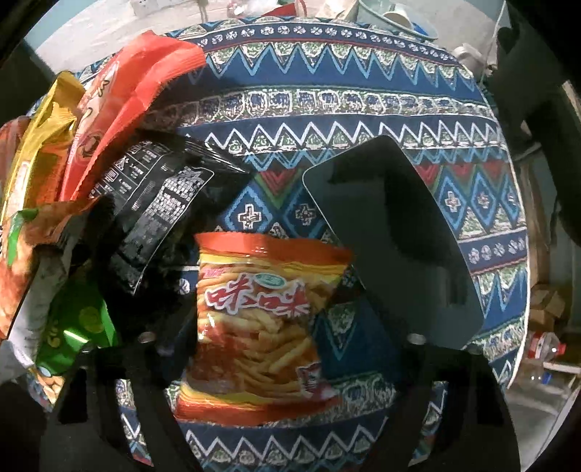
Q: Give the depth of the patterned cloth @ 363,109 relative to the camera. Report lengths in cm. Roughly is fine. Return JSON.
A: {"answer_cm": 14}
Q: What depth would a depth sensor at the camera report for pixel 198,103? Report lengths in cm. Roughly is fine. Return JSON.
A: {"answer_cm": 14}
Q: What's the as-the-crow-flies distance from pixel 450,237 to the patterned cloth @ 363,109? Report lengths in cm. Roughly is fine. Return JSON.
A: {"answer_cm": 11}
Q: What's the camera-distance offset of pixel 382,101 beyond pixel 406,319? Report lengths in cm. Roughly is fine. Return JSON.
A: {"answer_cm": 3}
